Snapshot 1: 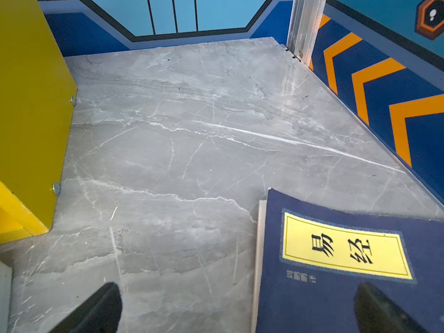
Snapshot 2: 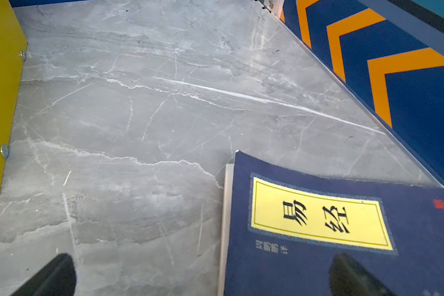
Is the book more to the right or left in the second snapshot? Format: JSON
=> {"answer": "right"}
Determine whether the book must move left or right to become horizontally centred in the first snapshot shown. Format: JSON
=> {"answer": "left"}
